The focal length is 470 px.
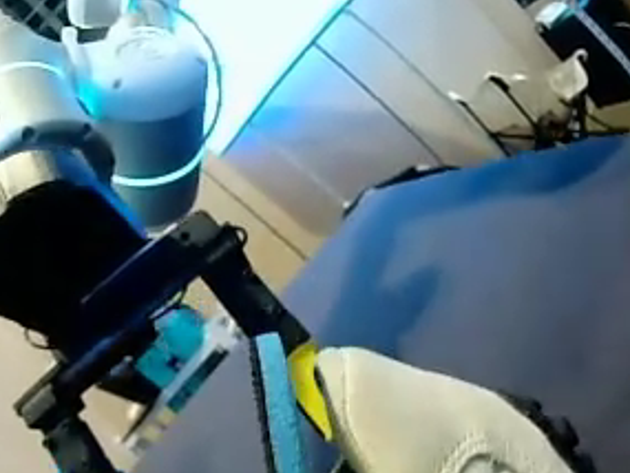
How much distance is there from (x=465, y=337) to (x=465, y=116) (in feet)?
6.77

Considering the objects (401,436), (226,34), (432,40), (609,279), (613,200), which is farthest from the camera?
(432,40)

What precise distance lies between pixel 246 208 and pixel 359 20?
3.521ft

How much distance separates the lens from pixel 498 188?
0.44 metres

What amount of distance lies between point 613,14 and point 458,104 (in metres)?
0.96

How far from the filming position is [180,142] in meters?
0.35

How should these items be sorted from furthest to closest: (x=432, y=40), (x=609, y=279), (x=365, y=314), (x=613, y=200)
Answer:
1. (x=432, y=40)
2. (x=365, y=314)
3. (x=613, y=200)
4. (x=609, y=279)

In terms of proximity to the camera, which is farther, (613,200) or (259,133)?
(259,133)

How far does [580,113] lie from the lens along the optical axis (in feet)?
6.34

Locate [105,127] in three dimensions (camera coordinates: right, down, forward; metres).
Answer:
(-0.146, -0.082, 0.303)

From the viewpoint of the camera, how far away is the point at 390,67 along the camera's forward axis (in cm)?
211.6

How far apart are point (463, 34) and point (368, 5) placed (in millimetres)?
488

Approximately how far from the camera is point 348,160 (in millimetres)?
2176

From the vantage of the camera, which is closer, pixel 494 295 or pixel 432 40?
pixel 494 295

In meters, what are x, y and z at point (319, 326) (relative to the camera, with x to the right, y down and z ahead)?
(0.006, 0.112, 0.580)

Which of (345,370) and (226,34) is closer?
(345,370)

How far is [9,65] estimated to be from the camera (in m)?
0.24

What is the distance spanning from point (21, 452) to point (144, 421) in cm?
90.1

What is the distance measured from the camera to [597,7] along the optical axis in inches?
68.50

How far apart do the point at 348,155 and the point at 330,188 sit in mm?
178

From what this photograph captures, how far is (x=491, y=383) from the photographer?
0.24 metres

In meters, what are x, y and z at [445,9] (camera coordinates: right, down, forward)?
(0.645, -1.162, 2.100)

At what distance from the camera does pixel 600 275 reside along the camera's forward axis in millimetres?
229
